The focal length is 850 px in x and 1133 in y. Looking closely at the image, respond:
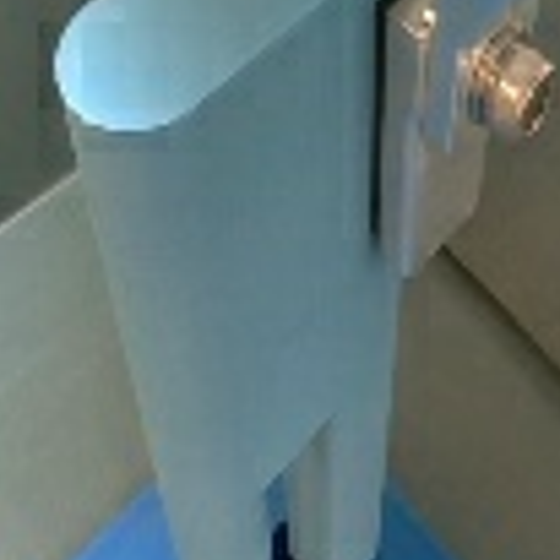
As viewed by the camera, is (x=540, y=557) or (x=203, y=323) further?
(x=540, y=557)

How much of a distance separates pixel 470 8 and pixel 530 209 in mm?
217

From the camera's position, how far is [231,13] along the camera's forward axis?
0.110 meters

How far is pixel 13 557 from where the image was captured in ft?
0.943

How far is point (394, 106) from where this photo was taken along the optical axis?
0.121 meters

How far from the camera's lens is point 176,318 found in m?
0.122

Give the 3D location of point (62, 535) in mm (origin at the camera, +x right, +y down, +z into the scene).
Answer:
(-74, 66, 291)

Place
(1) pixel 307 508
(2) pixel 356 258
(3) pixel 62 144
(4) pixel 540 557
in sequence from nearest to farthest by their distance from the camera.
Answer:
(2) pixel 356 258 < (1) pixel 307 508 < (4) pixel 540 557 < (3) pixel 62 144

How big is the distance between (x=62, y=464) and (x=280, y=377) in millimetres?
179

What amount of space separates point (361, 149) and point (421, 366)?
0.635 ft

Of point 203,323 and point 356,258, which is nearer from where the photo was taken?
point 203,323

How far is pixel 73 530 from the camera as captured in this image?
0.291 metres

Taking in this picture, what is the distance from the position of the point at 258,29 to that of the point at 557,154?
8.86 inches

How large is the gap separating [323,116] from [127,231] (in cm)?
3.0

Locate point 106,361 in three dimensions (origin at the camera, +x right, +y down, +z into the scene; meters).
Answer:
(-0.065, 0.023, 0.324)

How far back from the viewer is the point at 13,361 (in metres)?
0.326

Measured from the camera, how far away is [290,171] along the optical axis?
0.120 meters

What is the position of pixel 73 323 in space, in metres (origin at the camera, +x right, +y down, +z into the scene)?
(-0.079, 0.013, 0.333)

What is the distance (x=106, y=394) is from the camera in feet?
1.039

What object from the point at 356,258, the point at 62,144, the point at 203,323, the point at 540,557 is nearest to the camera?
the point at 203,323

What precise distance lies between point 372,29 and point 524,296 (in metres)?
0.213

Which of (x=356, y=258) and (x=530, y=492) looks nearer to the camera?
(x=356, y=258)

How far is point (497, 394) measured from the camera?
0.308m
